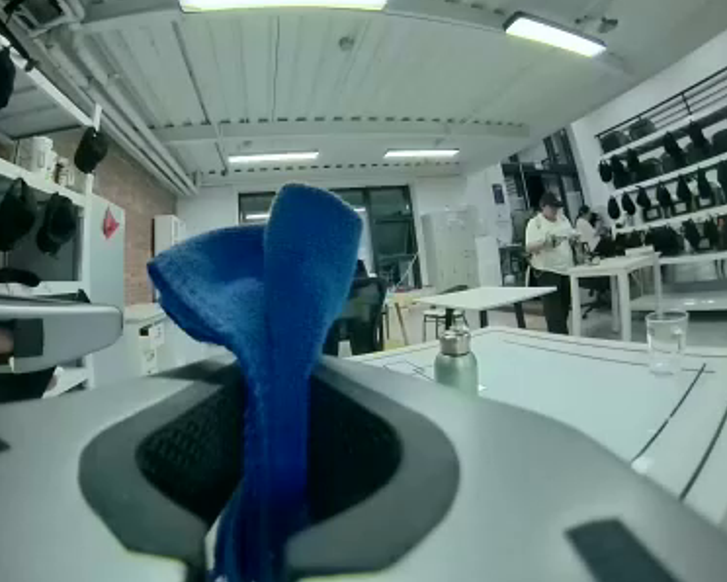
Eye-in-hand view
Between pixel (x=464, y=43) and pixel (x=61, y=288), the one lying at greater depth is pixel (x=464, y=43).
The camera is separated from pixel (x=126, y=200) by 8.0 feet.
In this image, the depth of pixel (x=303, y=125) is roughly 10.4 feet.
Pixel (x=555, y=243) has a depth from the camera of 8.9 feet.
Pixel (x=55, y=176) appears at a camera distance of 2.7 feet.
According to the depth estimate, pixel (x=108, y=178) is 6.6 feet from the camera.
